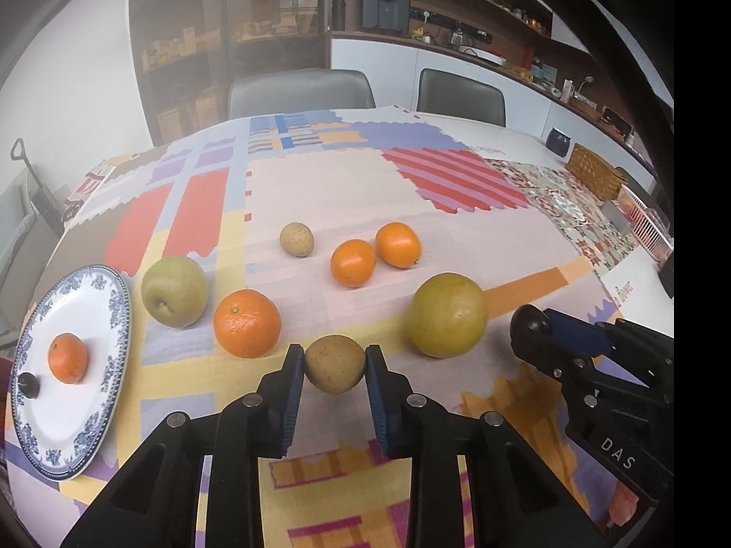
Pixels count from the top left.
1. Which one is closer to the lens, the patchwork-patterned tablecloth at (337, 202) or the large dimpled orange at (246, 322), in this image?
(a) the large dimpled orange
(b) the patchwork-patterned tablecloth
a
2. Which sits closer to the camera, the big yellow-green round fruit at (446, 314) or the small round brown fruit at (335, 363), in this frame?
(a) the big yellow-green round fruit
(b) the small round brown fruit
b
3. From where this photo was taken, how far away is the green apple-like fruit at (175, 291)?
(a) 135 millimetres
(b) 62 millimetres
a
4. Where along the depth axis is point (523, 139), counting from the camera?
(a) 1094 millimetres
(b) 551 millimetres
b
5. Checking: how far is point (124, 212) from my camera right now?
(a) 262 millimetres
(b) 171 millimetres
a
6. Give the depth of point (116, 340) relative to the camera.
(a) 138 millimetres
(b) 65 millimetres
a
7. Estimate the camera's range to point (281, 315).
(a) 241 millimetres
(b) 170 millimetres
b
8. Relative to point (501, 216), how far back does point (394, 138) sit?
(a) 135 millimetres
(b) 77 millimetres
a
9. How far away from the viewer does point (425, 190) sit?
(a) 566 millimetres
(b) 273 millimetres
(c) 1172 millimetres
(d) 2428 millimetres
b
